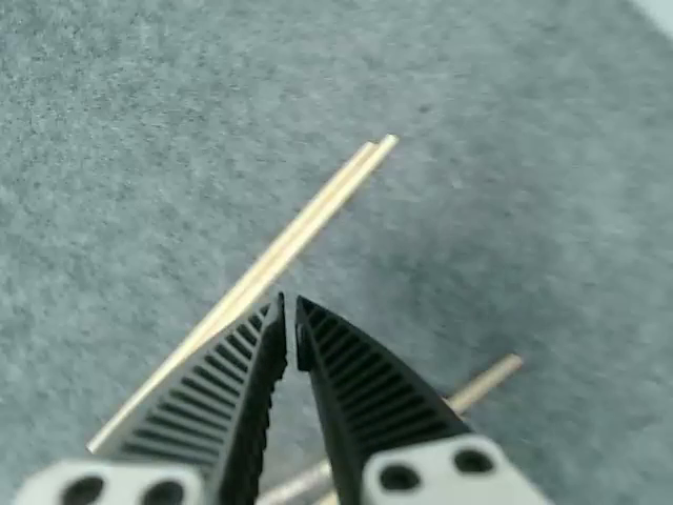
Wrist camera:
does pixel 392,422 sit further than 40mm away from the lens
Yep.
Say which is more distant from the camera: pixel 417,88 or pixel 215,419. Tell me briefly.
Pixel 417,88, I'd say.
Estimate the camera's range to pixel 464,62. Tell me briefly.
About 257mm.
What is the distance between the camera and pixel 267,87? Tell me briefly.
Close to 241mm.
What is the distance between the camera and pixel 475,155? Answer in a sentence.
It's 252mm away.
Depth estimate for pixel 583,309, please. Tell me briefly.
Roughly 250mm.
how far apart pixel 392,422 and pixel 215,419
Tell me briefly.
32mm
